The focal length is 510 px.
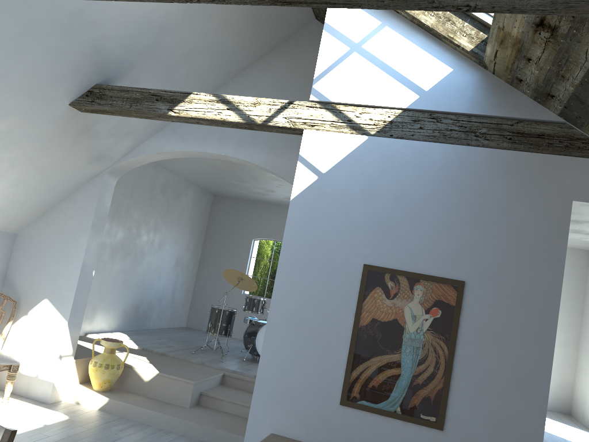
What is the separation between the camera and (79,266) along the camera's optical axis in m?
5.97

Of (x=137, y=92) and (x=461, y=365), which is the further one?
(x=137, y=92)

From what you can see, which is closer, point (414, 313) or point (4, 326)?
point (414, 313)

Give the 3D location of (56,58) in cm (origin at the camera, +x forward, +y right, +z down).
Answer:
(431, -201, -137)

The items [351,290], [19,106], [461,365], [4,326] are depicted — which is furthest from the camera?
[4,326]

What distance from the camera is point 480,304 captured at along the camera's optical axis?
142 inches

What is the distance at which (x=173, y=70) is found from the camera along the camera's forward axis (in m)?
5.21

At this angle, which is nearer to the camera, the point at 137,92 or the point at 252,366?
the point at 137,92

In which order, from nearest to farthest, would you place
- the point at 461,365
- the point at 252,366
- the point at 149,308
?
1. the point at 461,365
2. the point at 252,366
3. the point at 149,308

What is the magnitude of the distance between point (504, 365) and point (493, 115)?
1.81 meters

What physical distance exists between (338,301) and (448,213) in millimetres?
1052

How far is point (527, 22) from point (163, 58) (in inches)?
131

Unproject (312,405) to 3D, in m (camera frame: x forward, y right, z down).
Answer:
(3.79, 0.13, 1.37)

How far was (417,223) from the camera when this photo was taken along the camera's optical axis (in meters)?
3.82

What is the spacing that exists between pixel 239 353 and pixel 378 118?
5.83 m

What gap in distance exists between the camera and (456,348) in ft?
11.8

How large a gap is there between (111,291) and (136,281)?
68 centimetres

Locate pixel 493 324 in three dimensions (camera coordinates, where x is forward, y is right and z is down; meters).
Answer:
(3.57, 1.40, 0.73)

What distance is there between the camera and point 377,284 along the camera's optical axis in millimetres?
3816

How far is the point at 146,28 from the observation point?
14.9ft

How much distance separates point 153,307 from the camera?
9.64 metres

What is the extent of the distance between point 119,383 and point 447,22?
5467 millimetres

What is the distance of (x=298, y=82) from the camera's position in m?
5.65
